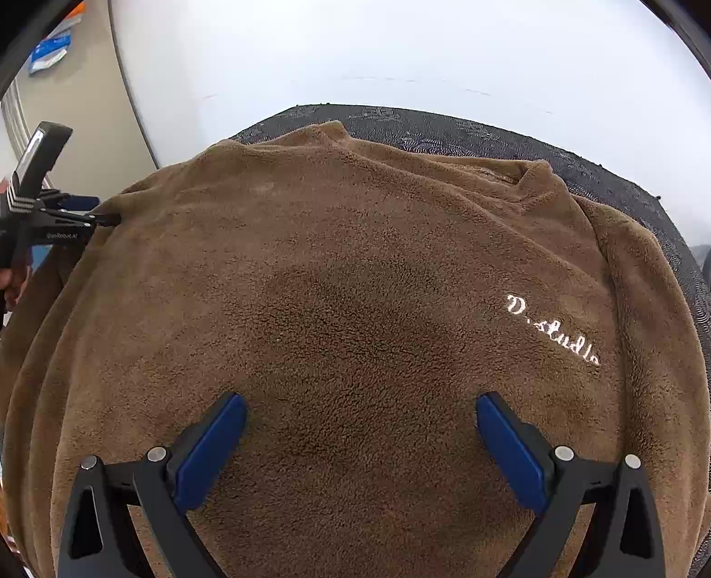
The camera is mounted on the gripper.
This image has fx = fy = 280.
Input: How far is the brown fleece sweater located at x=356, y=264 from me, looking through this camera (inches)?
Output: 6.4 in.
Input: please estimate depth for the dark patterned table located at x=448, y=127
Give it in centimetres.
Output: 39.0 cm.
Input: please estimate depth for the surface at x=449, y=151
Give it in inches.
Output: 12.4 in.
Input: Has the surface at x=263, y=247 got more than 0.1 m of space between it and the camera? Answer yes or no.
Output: Yes.
